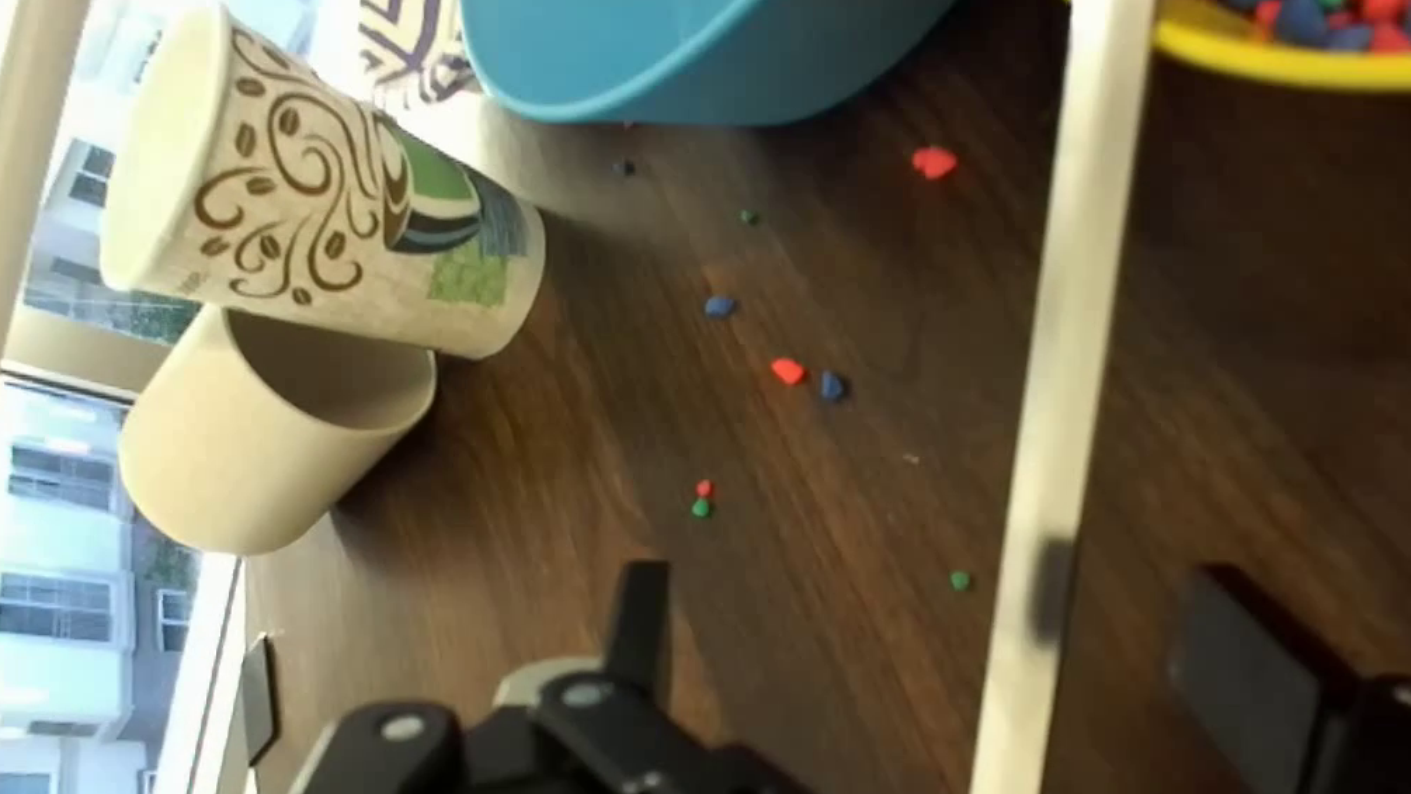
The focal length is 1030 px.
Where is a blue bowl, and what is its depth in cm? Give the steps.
Pixel: (594, 52)
Edges: (471, 54), (902, 54)
Span in pixels = 902 - 471 = 431 px
Physical span ≈ 10.8 cm
Depth = focal length * physical span / span in pixels = 1030 * 10.8 / 431 = 25.8 cm
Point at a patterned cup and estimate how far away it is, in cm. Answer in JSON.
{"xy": [289, 214], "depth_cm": 28.1}
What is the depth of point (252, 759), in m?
0.419
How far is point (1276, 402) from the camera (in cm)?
17.4
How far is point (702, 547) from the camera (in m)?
0.264
